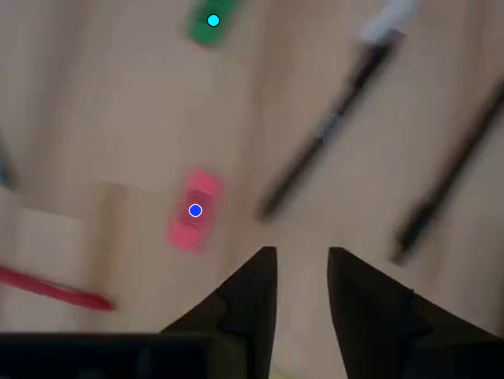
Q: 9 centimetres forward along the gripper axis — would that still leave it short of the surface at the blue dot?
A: Yes.
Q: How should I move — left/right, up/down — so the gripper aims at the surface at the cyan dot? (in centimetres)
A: 4.9 centimetres left and 8.6 centimetres up, then it's aligned.
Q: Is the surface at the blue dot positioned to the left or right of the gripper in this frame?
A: Hmm, left.
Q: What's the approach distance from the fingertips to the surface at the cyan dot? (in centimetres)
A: 15.1 centimetres forward.
